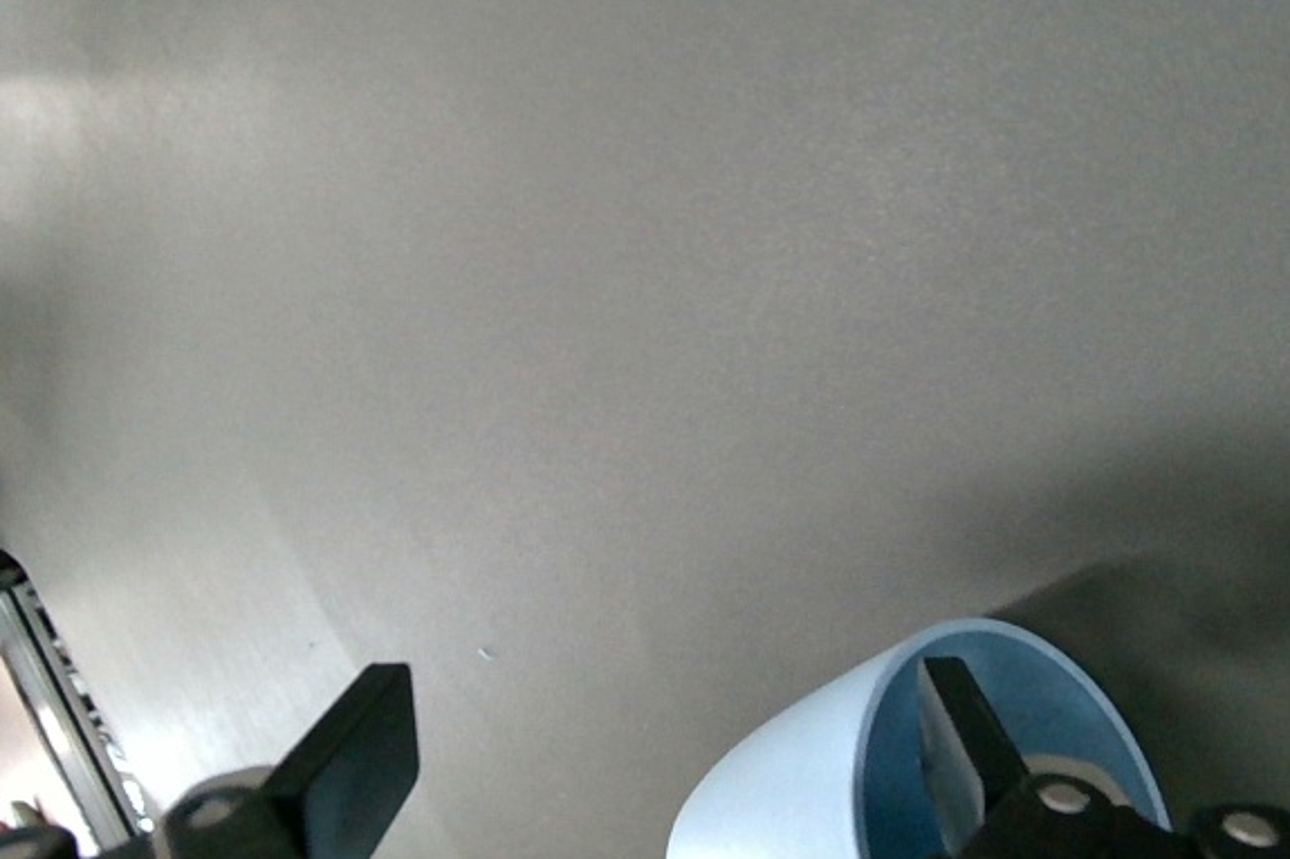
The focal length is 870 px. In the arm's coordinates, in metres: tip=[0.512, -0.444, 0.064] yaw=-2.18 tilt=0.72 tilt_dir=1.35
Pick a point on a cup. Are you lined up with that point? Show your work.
Cup: at (786, 817)
Going straight down, the gripper lands at: (867, 557)
Gap right in the picture ≈ 0.020 m, after correcting for the viewing angle (in raw pixels, the point is left of the landing spot)
Gap up in the picture ≈ -0.019 m
Picture right, in the arm's axes = (cos(yaw), sin(yaw)) = (cos(-2.18), sin(-2.18)) = (-0.572, -0.820)
Picture up, in the arm's axes = (-sin(yaw), cos(yaw)) = (0.820, -0.572)
Move = gap right * picture right + gap up * picture up = 0.020 * (-0.572, -0.820) + (-0.019) * (0.820, -0.572) = (-0.027, -0.006) m
Goal = tip + move = (0.512, -0.444) + (-0.027, -0.006) = (0.485, -0.450) m
Length of the move = sqrt((-0.027)^2 + (-0.006)^2) = 0.028 m
Lined up (within 0.02 m)? 0.028 >= 0.02, so no
